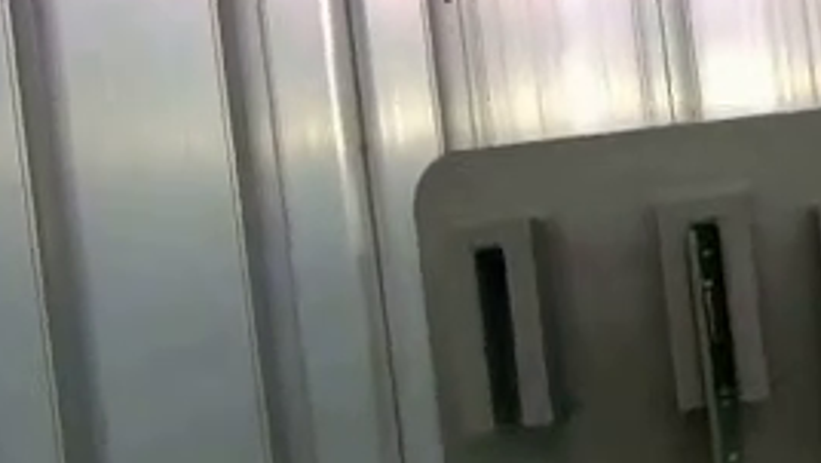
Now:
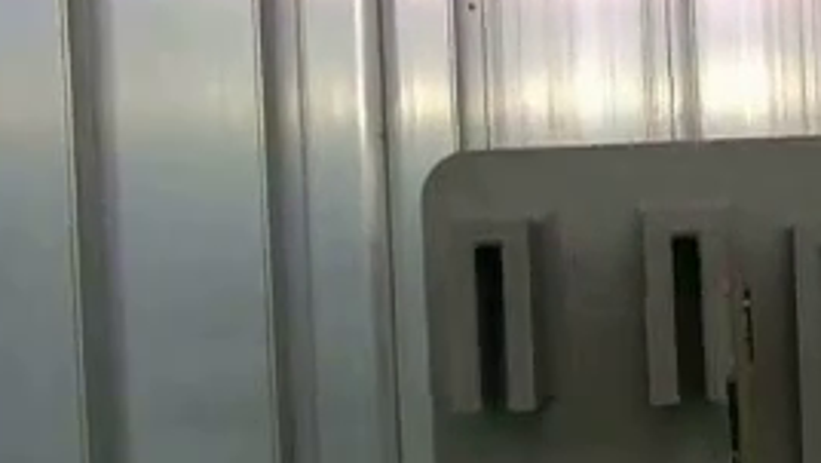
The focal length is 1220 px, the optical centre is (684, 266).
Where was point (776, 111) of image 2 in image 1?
[782, 86]
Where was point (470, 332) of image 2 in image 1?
[471, 349]
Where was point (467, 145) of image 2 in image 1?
[453, 147]
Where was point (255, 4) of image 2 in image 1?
[214, 14]
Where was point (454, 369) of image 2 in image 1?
[457, 391]
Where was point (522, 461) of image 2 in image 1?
out of view
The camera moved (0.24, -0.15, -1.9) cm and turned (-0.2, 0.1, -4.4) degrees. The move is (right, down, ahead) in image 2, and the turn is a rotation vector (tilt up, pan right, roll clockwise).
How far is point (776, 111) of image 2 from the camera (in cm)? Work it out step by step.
Same point in image 1: (782, 86)
Lens distortion: small
Corrected for the turn = (782, 86) rotated by (0.2, -0.1, 4.4) degrees = (794, 90)
Shift in y = 90 - 111 = -21 px
Pixels from centre = 90 - 266 = -176 px
Depth = (focal length * move down - pixels from centre * move ahead) / shift = (1220 * (-0.15) - (-176) * (-1.9)) / (-21) = (-183 - 334.4) / (-21) = -517.4 / (-21) = 24.6 cm
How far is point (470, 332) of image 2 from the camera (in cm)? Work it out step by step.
Same point in image 1: (471, 349)
Lens distortion: small
Corrected for the turn = (471, 349) rotated by (0.2, -0.1, 4.4) degrees = (463, 328)
Shift in x = 463 - 470 = -7 px, too small to triangulate
Depth by eye ~ 22.2 cm
